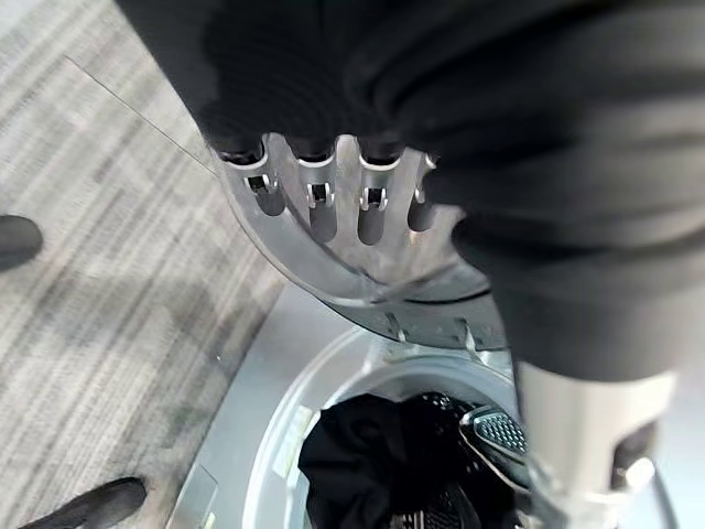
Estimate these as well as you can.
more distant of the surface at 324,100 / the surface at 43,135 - The surface at 43,135
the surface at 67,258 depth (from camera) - 45.9 centimetres
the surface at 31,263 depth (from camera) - 43.4 centimetres
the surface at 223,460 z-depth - 51.9 centimetres
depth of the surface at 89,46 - 46.5 centimetres
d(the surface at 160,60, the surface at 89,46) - 58.3 centimetres
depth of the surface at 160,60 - 7.0 centimetres
